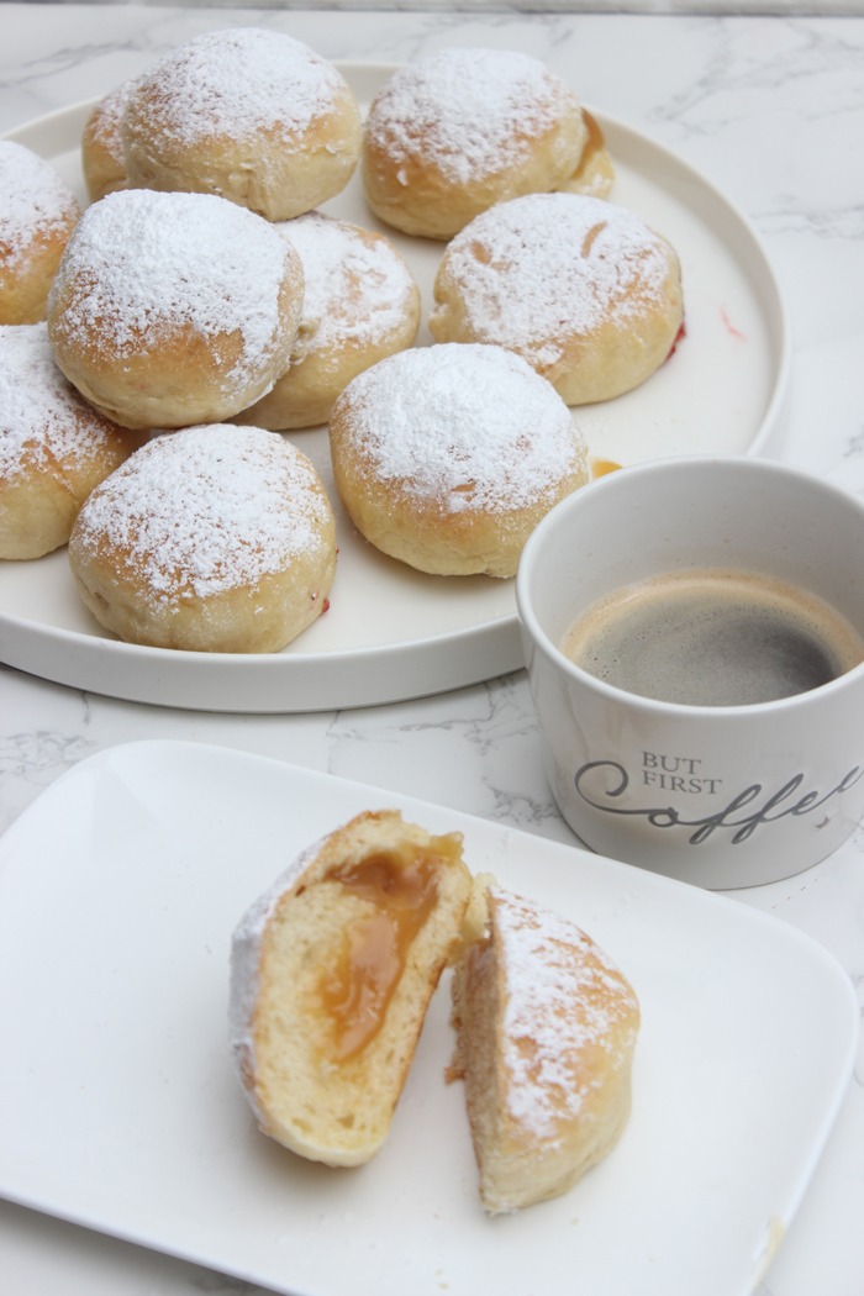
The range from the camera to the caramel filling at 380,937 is 0.443 metres.
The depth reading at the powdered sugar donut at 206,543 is 0.531 metres.
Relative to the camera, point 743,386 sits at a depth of 0.620 metres.
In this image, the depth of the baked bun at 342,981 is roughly 0.435 metres.
